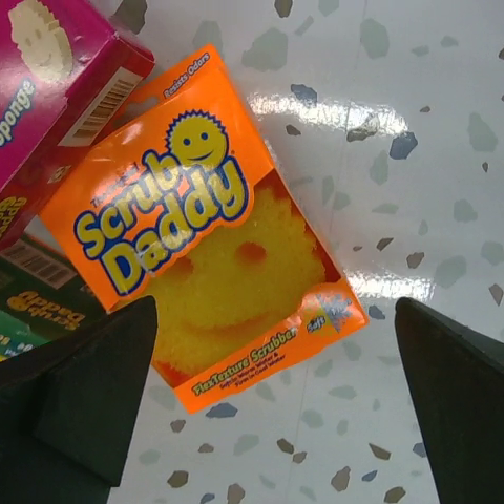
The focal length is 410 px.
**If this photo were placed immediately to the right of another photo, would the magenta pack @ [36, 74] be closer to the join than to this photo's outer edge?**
yes

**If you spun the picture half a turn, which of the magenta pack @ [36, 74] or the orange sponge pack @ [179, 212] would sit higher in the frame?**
the orange sponge pack

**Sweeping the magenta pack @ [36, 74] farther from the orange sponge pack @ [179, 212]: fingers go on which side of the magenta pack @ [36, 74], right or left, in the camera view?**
right

